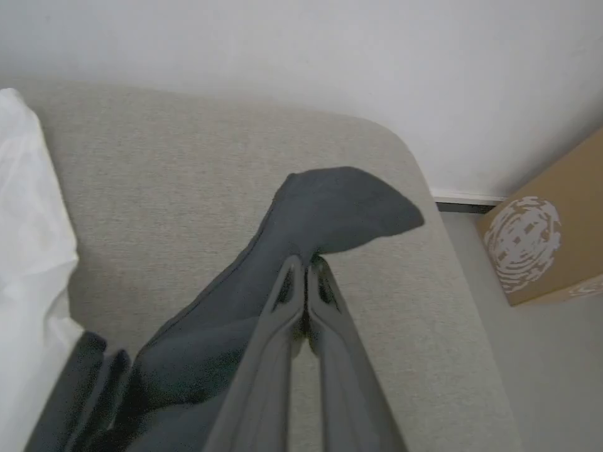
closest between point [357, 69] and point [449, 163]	point [357, 69]
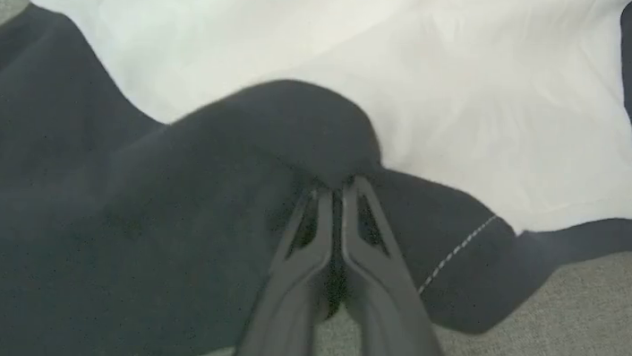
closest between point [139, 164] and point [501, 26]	point [139, 164]
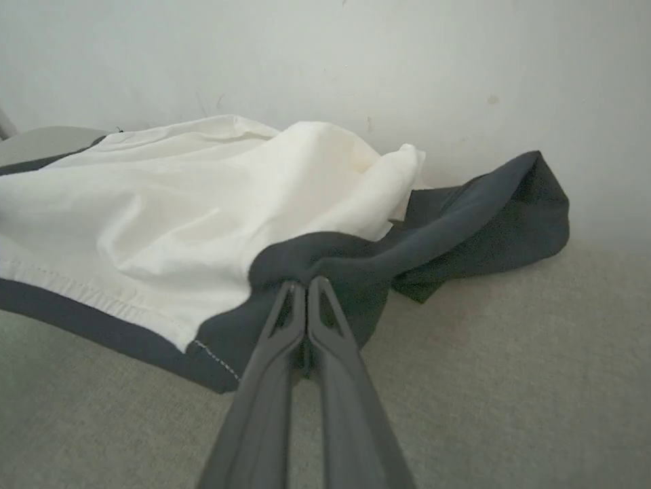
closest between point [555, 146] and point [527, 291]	point [527, 291]
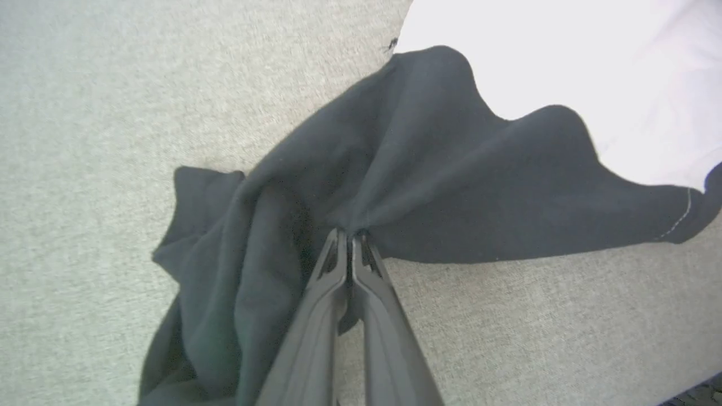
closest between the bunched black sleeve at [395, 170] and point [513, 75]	the bunched black sleeve at [395, 170]
